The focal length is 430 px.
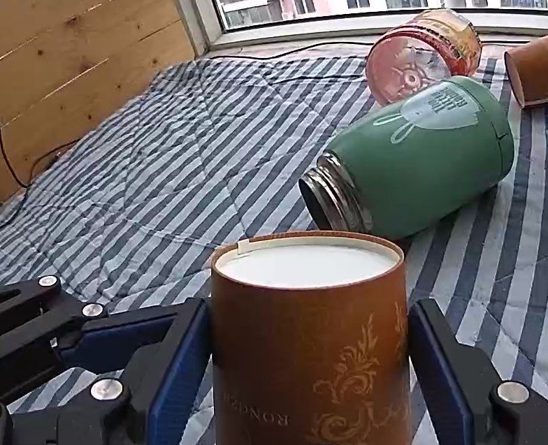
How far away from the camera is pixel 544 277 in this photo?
19.7cm

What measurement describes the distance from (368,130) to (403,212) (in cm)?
4.9

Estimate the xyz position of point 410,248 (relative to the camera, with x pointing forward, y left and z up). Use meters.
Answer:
(0.246, -0.080, -0.016)

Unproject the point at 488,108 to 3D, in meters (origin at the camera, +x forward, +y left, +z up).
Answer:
(0.222, -0.124, 0.065)

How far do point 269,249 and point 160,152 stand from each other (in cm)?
36.1

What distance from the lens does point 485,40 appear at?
491 mm

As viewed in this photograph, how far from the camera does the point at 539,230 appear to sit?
0.726ft

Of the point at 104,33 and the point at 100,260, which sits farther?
the point at 104,33

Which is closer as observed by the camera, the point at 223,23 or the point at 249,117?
the point at 249,117

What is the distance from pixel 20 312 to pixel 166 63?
0.698 m

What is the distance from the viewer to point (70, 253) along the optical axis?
1.159 ft

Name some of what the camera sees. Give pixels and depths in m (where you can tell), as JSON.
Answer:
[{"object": "green steel flask", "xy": [419, 158], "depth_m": 0.218}, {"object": "pink clear bottle", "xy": [419, 53]}]

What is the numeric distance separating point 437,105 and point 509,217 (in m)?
0.083

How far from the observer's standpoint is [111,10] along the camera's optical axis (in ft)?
2.071

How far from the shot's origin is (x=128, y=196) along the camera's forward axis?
402 millimetres

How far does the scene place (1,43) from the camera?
50.1 centimetres

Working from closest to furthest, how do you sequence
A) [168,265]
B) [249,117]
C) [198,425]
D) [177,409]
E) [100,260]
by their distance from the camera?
[177,409]
[198,425]
[168,265]
[100,260]
[249,117]

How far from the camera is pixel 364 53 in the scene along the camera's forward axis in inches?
20.13
